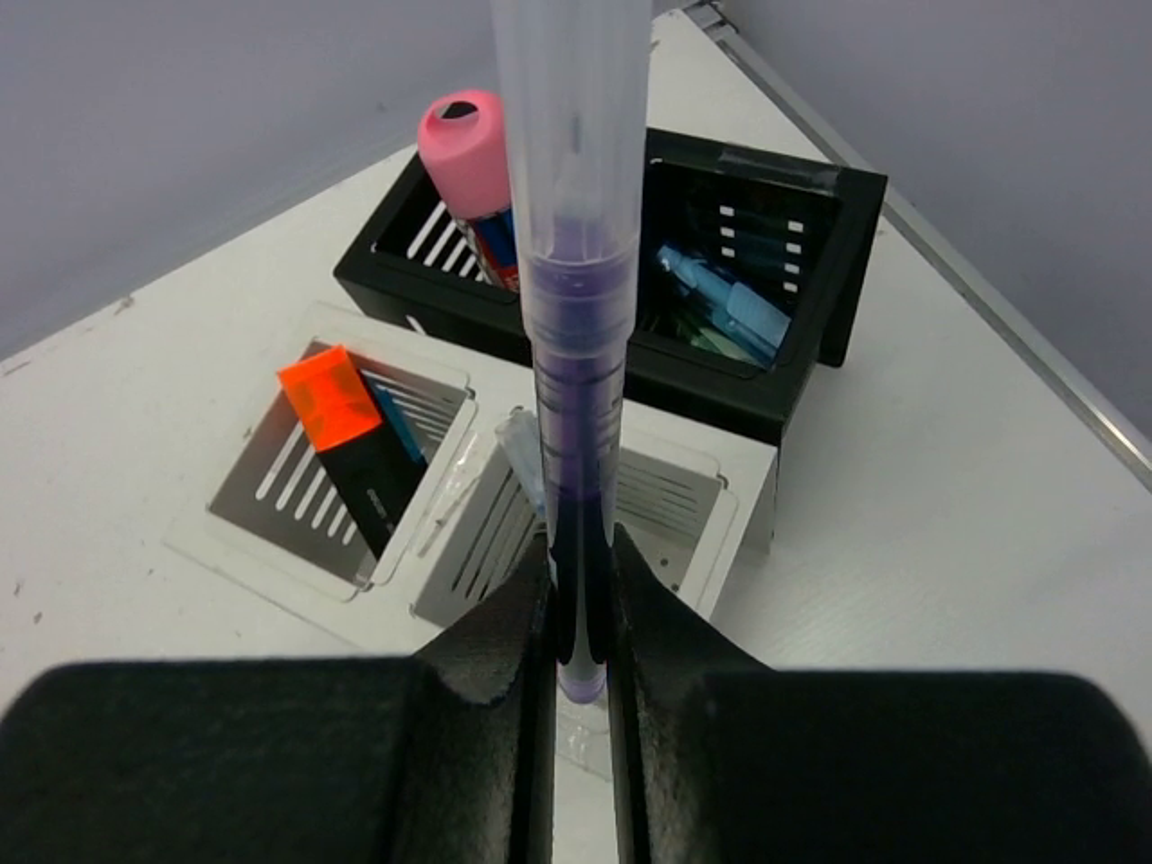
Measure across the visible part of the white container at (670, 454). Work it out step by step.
Physical span ≈ 10.5 cm
Edge pixels: (302, 616), (460, 348)
Span in the image = sqrt((460 - 302)^2 + (616 - 348)^2) = 311 px
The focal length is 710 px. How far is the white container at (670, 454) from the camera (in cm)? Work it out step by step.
Distance from the camera = focal length * physical span / span in the image = 710 * 10.5 / 311 = 24.0 cm
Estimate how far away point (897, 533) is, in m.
0.33
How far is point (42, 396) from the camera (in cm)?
47.1
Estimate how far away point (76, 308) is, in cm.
50.9
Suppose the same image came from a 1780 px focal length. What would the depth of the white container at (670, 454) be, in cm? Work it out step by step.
Distance from the camera = focal length * physical span / span in the image = 1780 * 10.5 / 311 = 60.1 cm
